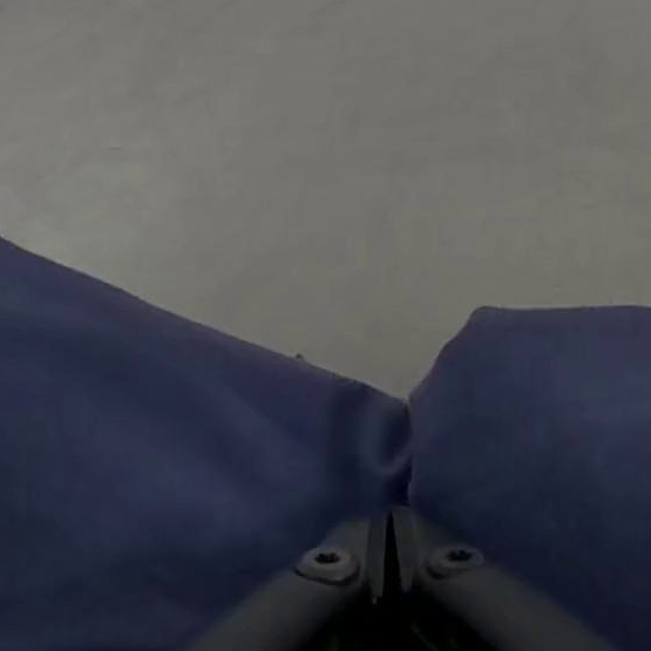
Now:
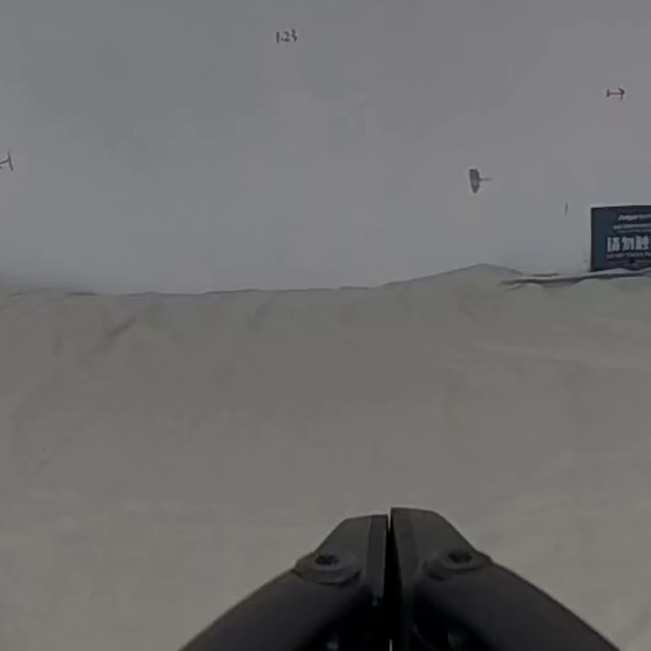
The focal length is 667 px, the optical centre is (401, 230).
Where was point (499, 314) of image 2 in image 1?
out of view
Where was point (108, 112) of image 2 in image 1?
out of view
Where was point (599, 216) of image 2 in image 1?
out of view
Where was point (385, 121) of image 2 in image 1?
out of view
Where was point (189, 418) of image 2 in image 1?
out of view
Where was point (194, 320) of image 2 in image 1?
out of view
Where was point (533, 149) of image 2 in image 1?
out of view
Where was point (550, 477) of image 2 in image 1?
out of view
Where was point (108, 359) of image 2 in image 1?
out of view
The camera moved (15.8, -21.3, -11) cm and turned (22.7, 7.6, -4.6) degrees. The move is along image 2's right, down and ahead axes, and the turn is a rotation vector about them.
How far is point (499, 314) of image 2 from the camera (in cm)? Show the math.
Match in image 1: out of view, so can't triangulate
Estimated depth ≈ 97.7 cm
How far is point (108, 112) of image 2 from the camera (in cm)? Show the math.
Match in image 1: out of view, so can't triangulate
Estimated depth ≈ 121.6 cm
